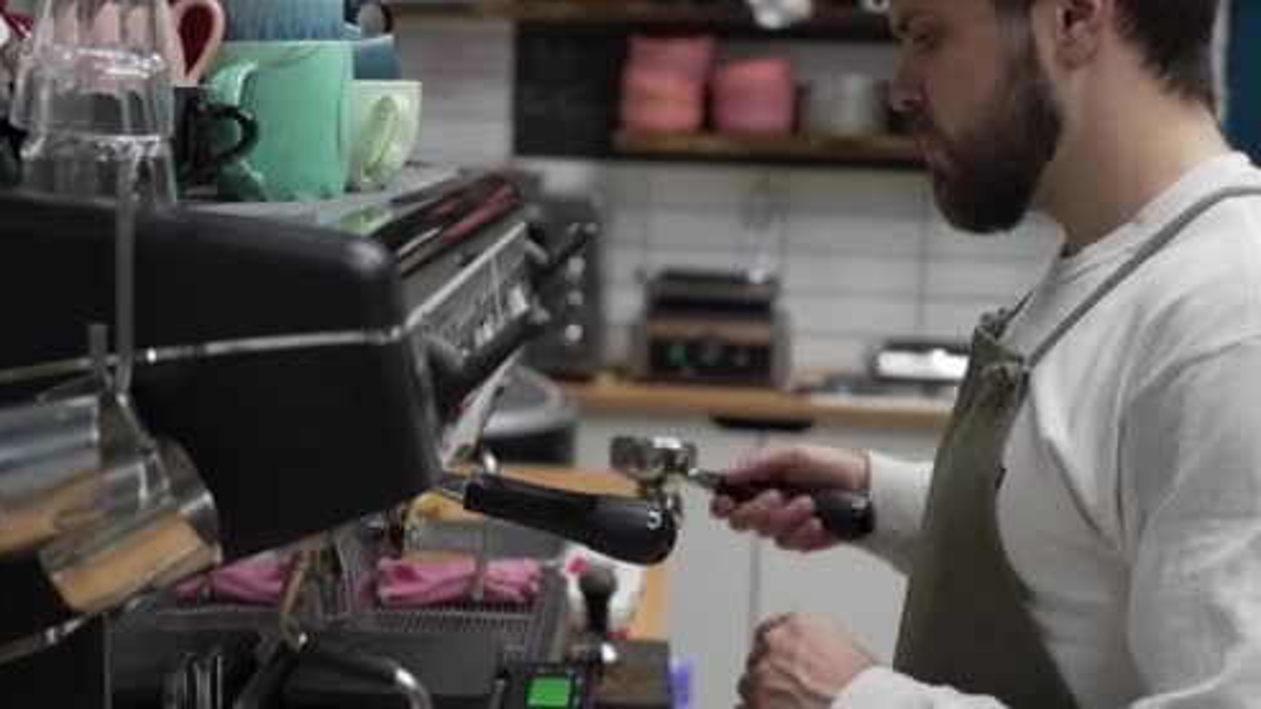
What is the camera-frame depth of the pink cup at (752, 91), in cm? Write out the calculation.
Edges: (711, 96), (794, 96)
True span across the line of sight ≈ 17.8 cm
Span in the image = 794 - 711 = 83 px
Focal length ≈ 1790 px
Depth = focal length * true span / span in the image = 1790 * 17.8 / 83 = 383.9 cm
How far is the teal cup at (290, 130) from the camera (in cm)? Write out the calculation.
Edges: (279, 40), (279, 200)
True span across the line of sight ≈ 10.4 cm
Span in the image = 200 - 40 = 160 px
Depth = focal length * true span / span in the image = 1790 * 10.4 / 160 = 116.3 cm
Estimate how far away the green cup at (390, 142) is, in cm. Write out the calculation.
Edges: (387, 79), (382, 188)
True span across the line of sight ≈ 7.9 cm
Span in the image = sqrt((387 - 382)^2 + (188 - 79)^2) = 109 px
Depth = focal length * true span / span in the image = 1790 * 7.9 / 109 = 129.7 cm
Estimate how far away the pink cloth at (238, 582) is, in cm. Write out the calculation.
Edges: (177, 587), (283, 586)
True span across the line of sight ≈ 8.9 cm
Span in the image = sqrt((283 - 177)^2 + (587 - 586)^2) = 106 px
Depth = focal length * true span / span in the image = 1790 * 8.9 / 106 = 150.3 cm
